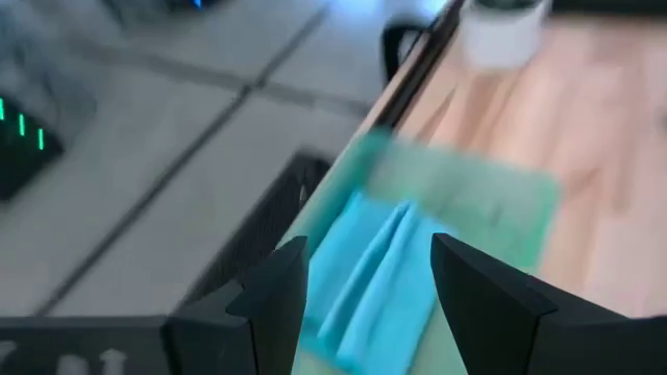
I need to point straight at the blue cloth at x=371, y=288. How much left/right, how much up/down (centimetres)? Right: 1.7cm / down: 10.7cm.
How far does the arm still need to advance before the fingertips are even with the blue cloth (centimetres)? Approx. 12.6cm.
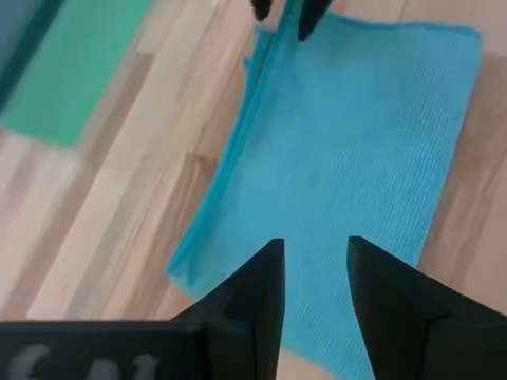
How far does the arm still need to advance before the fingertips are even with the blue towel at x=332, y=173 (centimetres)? Approx. 12.0cm.
